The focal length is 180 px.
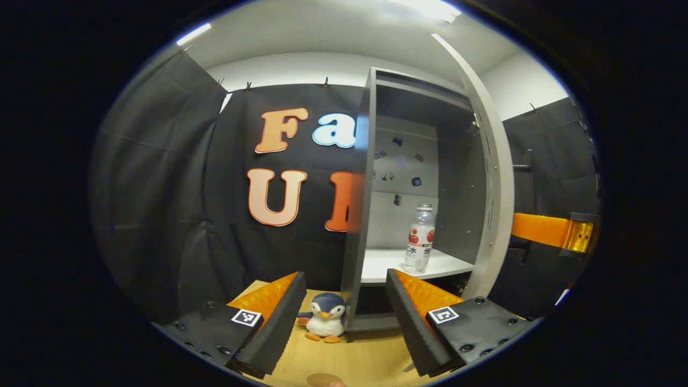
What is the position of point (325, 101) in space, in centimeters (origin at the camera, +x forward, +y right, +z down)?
(84.8, -10.1, -61.9)

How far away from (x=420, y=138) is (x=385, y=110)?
0.211 metres

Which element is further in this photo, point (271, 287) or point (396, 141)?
point (396, 141)

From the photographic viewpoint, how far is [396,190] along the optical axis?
647 millimetres

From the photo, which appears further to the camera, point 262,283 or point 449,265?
point 262,283

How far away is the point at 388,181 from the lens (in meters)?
0.649

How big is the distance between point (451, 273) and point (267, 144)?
38.73 inches

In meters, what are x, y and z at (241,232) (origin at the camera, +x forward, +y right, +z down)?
(0.773, -0.543, 0.227)

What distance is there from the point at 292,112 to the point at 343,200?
2.046 feet

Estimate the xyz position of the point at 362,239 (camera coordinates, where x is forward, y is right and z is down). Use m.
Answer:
(0.330, 0.037, 0.103)

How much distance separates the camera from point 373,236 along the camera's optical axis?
0.637 meters

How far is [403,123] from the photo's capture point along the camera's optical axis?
664 millimetres

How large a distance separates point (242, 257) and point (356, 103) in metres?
1.206

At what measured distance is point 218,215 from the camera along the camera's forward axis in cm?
73.7

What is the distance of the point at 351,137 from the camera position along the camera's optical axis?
0.826 m

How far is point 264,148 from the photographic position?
0.791 metres

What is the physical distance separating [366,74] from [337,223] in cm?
112.2

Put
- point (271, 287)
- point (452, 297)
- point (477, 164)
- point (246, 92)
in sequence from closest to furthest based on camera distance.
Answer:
1. point (452, 297)
2. point (271, 287)
3. point (477, 164)
4. point (246, 92)

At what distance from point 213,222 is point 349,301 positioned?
0.821 metres

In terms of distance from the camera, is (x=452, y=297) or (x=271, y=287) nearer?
(x=452, y=297)

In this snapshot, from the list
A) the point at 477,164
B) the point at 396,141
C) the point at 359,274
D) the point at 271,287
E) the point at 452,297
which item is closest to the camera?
the point at 452,297

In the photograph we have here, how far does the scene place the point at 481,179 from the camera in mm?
386

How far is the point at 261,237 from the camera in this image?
76.8 centimetres
